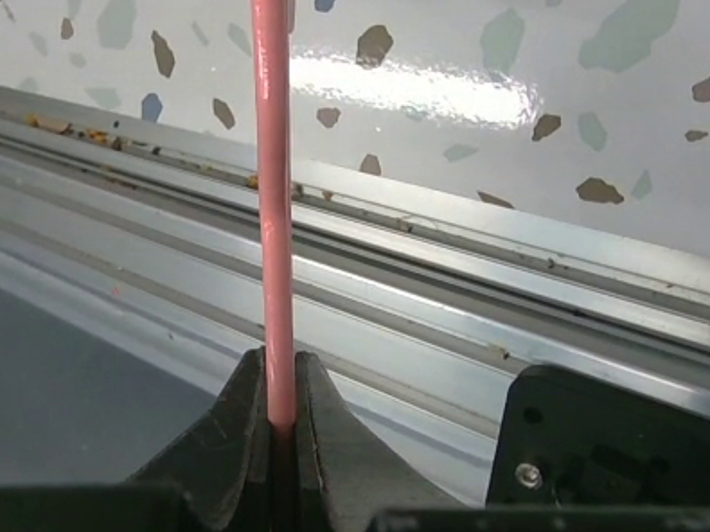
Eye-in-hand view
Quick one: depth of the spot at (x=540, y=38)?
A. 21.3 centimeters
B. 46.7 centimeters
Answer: A.
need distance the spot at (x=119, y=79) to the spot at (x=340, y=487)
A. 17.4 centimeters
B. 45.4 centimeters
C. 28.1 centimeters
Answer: C.
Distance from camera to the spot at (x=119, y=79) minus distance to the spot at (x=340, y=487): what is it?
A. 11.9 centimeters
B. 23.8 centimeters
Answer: B.
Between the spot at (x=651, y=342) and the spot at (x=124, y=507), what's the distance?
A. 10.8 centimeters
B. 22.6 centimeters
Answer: B.
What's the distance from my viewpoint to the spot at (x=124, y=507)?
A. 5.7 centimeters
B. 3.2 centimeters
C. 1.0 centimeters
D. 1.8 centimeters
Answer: B.
